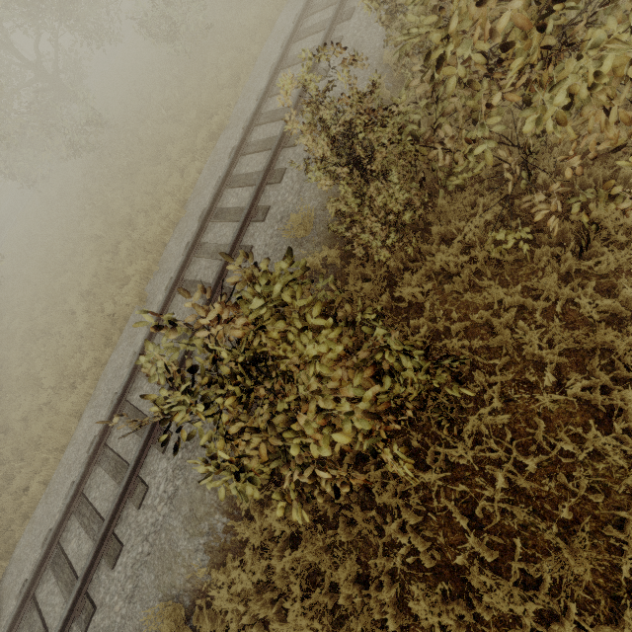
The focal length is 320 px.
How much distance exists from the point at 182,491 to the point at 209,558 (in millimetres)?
1189

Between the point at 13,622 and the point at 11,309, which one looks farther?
the point at 11,309

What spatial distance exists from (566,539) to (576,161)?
14.4 ft

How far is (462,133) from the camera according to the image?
346 cm

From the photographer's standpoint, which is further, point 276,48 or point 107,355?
point 276,48

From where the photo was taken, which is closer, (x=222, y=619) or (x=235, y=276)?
(x=235, y=276)

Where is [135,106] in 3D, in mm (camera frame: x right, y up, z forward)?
(-9428, 10978, 16531)

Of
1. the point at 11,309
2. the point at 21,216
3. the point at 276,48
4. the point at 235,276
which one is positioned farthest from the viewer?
the point at 21,216

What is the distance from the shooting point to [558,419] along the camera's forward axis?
3922 millimetres

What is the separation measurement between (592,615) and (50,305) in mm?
16195

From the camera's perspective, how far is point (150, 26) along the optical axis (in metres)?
13.4

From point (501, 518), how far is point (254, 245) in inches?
247

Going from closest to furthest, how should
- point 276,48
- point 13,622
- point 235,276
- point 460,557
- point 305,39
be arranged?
point 235,276 < point 460,557 < point 13,622 < point 305,39 < point 276,48

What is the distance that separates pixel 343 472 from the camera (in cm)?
261

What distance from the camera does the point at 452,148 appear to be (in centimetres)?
427

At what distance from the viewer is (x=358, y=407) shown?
2.88 meters

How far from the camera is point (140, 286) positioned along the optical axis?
9.38 m

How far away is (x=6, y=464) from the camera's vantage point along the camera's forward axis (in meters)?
9.65

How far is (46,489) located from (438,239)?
1086 cm

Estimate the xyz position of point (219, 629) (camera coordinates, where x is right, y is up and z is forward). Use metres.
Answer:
(-1.47, -4.78, 4.82)

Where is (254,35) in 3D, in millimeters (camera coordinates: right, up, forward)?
(-2399, 10919, 12281)

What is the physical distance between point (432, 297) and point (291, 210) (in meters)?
3.64

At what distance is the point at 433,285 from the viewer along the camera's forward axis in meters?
5.35
